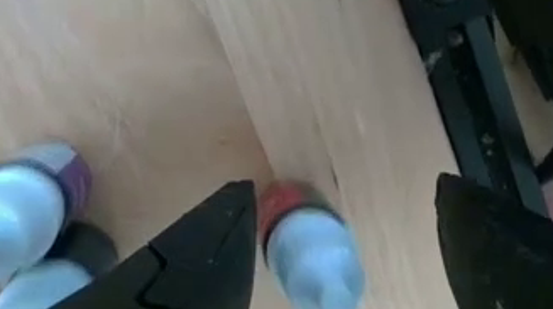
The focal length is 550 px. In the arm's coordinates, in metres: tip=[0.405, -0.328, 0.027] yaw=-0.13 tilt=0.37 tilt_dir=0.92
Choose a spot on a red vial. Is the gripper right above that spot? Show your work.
Red vial: pixel (308, 255)
Going straight down, the gripper lands at: (317, 172)
Gap right in the image: about -0.009 m
Gap up in the image: about -0.009 m
Image right, in the arm's axes = (cos(yaw), sin(yaw)) = (cos(-0.13), sin(-0.13)) = (0.992, -0.130)
Image up, in the arm's axes = (-sin(yaw), cos(yaw)) = (0.130, 0.992)
Move = gap right * image right + gap up * image up = -0.009 * (0.992, -0.130) + (-0.009) * (0.130, 0.992) = (-0.010, -0.008) m
New position = tip + move = (0.405, -0.328) + (-0.010, -0.008) = (0.395, -0.336) m
Length of the move = sqrt((-0.010)^2 + (-0.008)^2) = 0.013 m
Lined up (within 0.02 m)? 0.013 < 0.02, so yes
